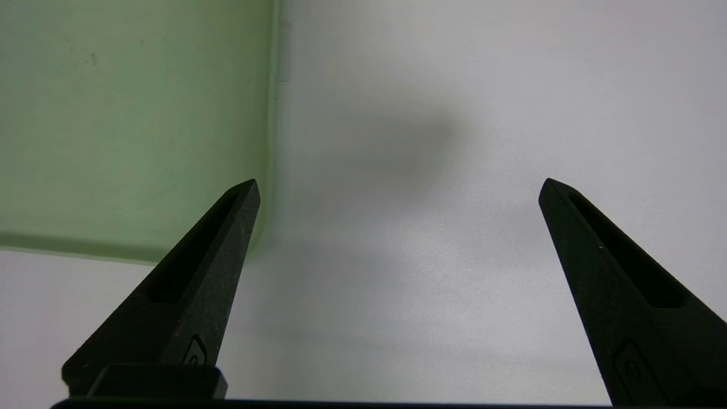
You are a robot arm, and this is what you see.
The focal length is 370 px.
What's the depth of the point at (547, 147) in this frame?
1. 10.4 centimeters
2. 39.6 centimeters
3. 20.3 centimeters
3. 20.3 centimeters

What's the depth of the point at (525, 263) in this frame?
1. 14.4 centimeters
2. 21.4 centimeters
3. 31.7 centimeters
2. 21.4 centimeters

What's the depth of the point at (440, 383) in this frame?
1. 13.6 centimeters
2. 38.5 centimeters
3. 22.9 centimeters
3. 22.9 centimeters

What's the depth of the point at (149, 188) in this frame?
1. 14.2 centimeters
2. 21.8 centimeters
2. 21.8 centimeters

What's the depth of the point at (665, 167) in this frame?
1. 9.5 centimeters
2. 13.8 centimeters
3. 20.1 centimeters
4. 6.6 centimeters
3. 20.1 centimeters

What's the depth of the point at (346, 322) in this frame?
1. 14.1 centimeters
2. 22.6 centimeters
2. 22.6 centimeters

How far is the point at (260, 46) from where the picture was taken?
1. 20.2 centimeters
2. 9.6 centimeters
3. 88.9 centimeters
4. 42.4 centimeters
1. 20.2 centimeters

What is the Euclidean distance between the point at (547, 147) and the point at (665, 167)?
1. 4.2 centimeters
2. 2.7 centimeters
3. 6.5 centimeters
3. 6.5 centimeters

